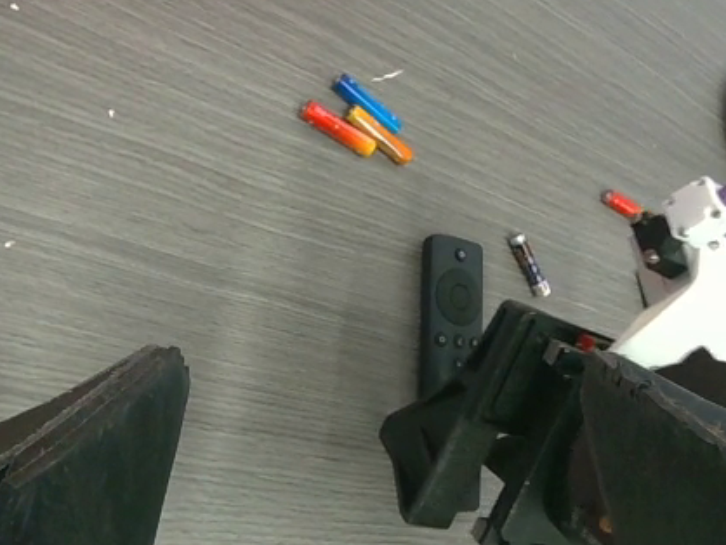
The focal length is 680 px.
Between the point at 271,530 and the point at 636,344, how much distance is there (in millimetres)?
182

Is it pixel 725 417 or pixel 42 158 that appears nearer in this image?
pixel 725 417

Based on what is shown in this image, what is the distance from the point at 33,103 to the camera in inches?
11.39

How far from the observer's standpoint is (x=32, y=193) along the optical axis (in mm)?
283

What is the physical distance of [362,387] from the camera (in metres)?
0.35

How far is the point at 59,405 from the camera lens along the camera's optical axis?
0.363ft

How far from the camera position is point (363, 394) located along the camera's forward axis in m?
0.35

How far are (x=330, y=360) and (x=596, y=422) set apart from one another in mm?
215

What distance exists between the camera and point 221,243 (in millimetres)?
322

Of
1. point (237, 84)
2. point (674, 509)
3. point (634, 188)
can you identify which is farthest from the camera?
point (634, 188)

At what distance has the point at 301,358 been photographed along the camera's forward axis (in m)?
0.33

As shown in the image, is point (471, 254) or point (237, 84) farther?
point (471, 254)

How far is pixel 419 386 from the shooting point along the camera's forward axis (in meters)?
0.37

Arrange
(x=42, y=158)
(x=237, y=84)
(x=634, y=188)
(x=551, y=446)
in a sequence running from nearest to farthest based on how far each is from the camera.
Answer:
(x=551, y=446) → (x=42, y=158) → (x=237, y=84) → (x=634, y=188)

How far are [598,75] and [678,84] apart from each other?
108mm

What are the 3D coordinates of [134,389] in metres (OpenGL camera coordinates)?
(-0.040, -0.021, -0.122)

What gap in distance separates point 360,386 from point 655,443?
0.25 metres

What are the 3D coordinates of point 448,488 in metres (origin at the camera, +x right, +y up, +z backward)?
(0.035, -0.087, -0.271)

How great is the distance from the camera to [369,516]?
33.8cm

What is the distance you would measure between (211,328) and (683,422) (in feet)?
0.80

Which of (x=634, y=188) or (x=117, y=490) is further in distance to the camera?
(x=634, y=188)

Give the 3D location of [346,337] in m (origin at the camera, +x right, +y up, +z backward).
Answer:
(-0.008, -0.033, -0.349)

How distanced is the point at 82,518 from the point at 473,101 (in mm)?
373
